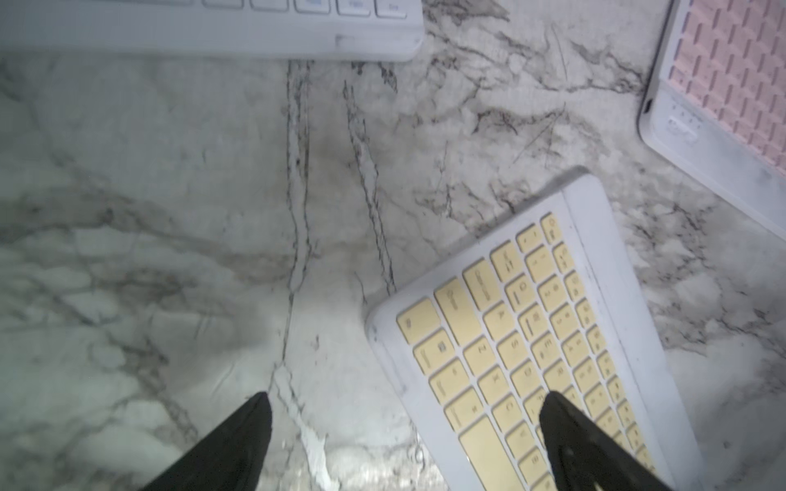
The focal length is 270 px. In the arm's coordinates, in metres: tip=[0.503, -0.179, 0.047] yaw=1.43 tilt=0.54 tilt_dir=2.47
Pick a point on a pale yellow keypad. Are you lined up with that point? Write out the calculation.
Pale yellow keypad: at (506, 260)
Going straight down, the gripper lands at: (380, 364)
Gap right in the image ≈ 0.067 m
Gap up in the image ≈ 0.045 m
Image right, in the arm's axes = (cos(yaw), sin(yaw)) = (cos(1.43), sin(1.43)) = (0.140, 0.990)
Image up, in the arm's axes = (-sin(yaw), cos(yaw)) = (-0.990, 0.140)
Move = gap right · image right + gap up · image up = 0.067 · (0.140, 0.990) + 0.045 · (-0.990, 0.140) = (-0.035, 0.073) m
Goal = tip + move = (0.503, -0.179) + (-0.035, 0.073) = (0.468, -0.106) m
Distance to move = √((-0.035)² + 0.073²) = 0.081 m
Lined up (within 0.02 m)? 0.081 ≥ 0.02, so no
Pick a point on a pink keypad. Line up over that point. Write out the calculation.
Pink keypad: at (727, 72)
Going straight down, the gripper lands at: (380, 364)
Gap right in the image ≈ 0.233 m
Gap up in the image ≈ 0.159 m
Image right, in the arm's axes = (cos(yaw), sin(yaw)) = (cos(1.43), sin(1.43)) = (0.140, 0.990)
Image up, in the arm's axes = (-sin(yaw), cos(yaw)) = (-0.990, 0.140)
Move = gap right · image right + gap up · image up = 0.233 · (0.140, 0.990) + 0.159 · (-0.990, 0.140) = (-0.125, 0.253) m
Goal = tip + move = (0.503, -0.179) + (-0.125, 0.253) = (0.378, 0.074) m
Distance to move = √((-0.125)² + 0.253²) = 0.282 m
Lined up to begin with (within 0.02 m)? 0.282 ≥ 0.02, so no
